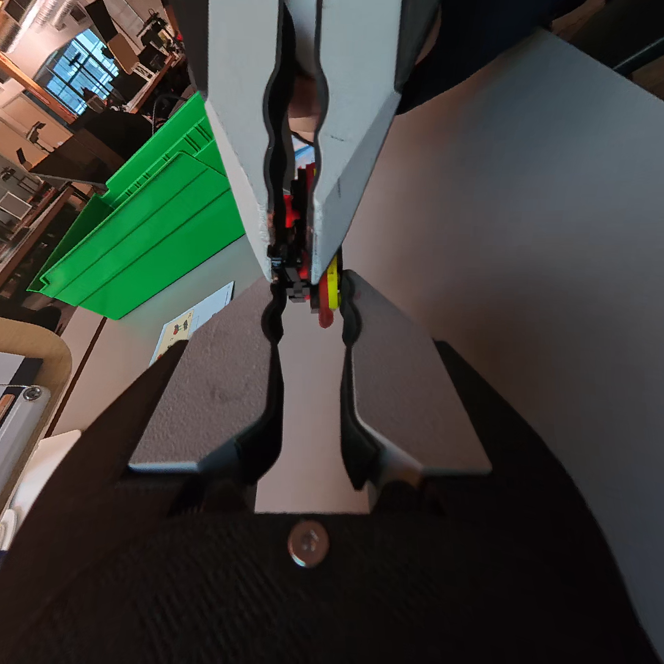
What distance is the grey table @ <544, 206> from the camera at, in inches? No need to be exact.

7in.

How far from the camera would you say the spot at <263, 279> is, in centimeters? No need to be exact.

12cm.

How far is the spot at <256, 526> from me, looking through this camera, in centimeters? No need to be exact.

5cm.

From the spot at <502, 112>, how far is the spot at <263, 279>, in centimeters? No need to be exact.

22cm.

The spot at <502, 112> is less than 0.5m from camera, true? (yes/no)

Yes.

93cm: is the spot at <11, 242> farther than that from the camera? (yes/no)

Yes.

